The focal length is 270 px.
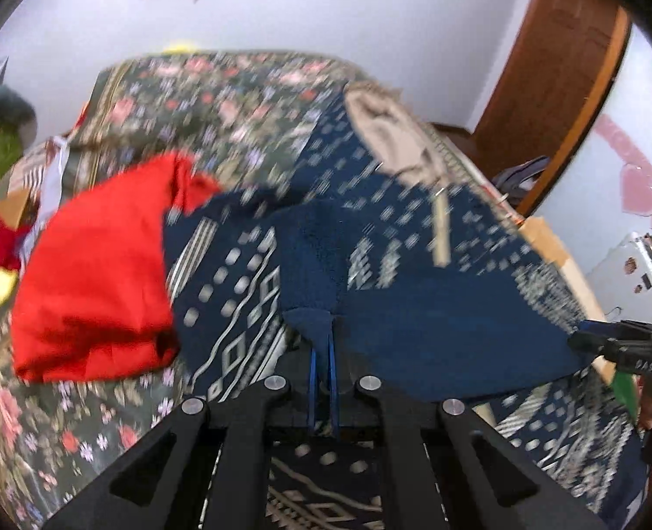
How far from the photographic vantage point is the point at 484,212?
294 millimetres

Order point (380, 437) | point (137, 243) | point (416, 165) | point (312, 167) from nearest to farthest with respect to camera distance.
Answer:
point (380, 437), point (137, 243), point (312, 167), point (416, 165)

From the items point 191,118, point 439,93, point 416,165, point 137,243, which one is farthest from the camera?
point 439,93

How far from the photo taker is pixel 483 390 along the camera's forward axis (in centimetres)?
16.1

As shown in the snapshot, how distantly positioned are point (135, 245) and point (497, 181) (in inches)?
69.73

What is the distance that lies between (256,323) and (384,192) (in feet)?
0.60

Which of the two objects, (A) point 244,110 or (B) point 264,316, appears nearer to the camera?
(B) point 264,316

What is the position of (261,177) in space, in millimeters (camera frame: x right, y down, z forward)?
(-74, -101, 291)

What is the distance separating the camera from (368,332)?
18.0cm

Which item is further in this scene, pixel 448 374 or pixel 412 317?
pixel 412 317

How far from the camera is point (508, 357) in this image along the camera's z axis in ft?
0.59

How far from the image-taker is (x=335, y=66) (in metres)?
0.48

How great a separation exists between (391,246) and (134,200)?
24.6cm

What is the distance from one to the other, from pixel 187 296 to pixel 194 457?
12.3cm

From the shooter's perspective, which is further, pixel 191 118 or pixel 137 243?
pixel 191 118

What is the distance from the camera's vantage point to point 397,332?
0.19 metres

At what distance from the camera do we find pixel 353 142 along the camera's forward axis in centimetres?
29.1

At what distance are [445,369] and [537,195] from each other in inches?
48.52

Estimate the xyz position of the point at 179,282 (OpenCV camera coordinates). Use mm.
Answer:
(-95, 12, 154)

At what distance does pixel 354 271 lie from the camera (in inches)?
8.23

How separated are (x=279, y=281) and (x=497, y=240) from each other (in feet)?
0.86

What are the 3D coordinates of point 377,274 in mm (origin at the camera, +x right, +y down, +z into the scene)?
(41, 8, 214)

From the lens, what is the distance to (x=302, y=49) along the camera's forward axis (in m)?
1.02
